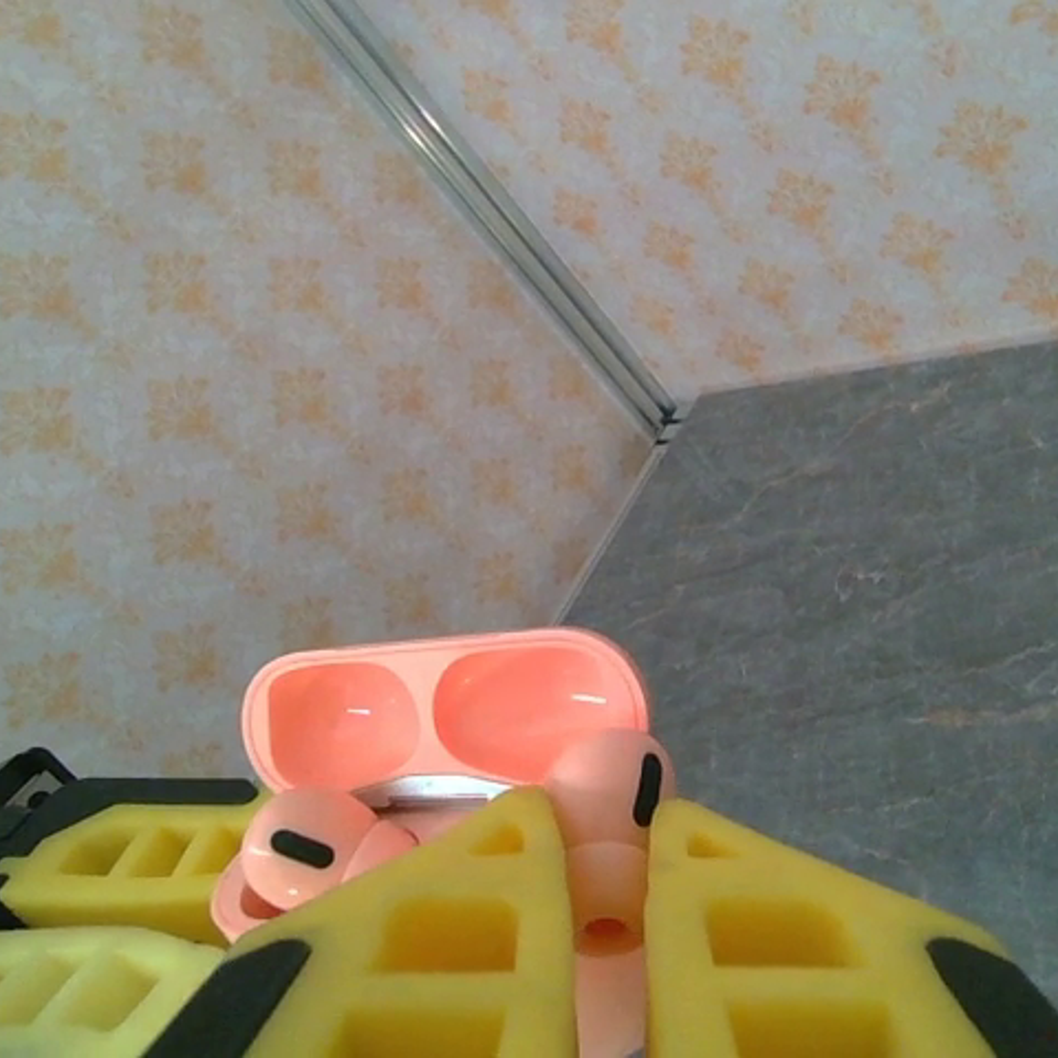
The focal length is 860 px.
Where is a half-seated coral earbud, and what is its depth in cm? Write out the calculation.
Position in the image: (609, 783)
Edges: (599, 735), (641, 936)
Size in pixels = sqrt((641 - 599)**2 + (936 - 735)**2) = 205 px
Real size ~ 2.1 cm
Distance from the camera = focal length * real size / size in pixels = 860 * 2.1 / 205 = 8.8 cm
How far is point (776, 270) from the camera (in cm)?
72.2
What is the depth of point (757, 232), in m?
0.701
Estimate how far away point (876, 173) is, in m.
0.604
